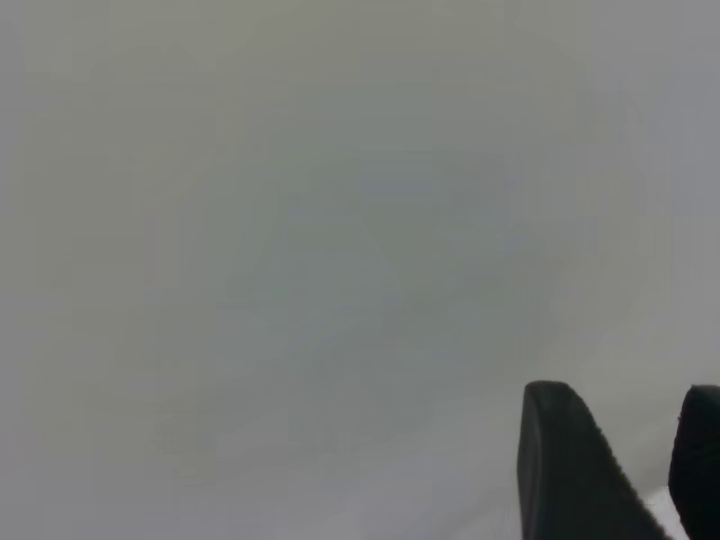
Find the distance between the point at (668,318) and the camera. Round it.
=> 58 centimeters
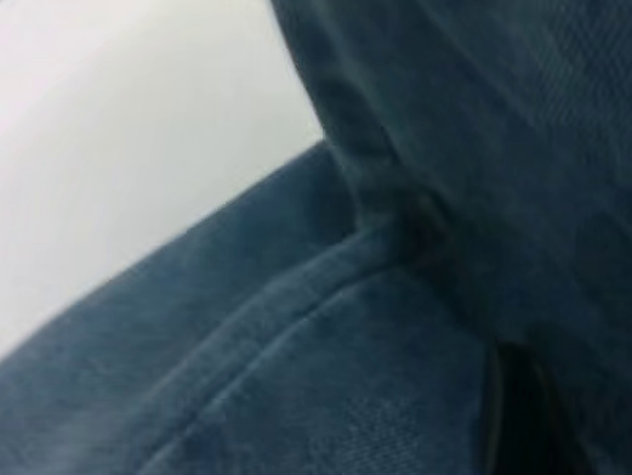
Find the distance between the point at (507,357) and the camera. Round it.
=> 12 centimeters
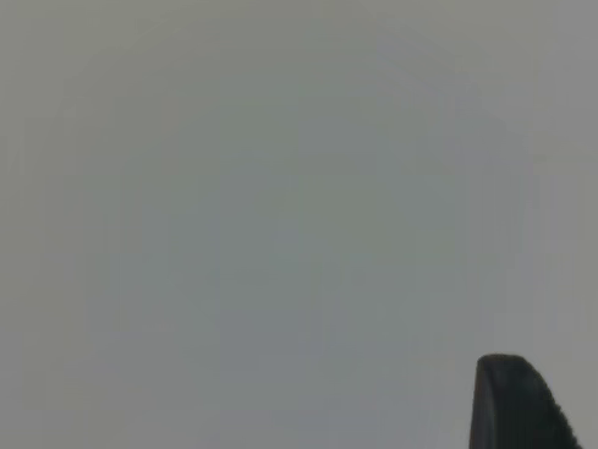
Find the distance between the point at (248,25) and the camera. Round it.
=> 32 centimeters
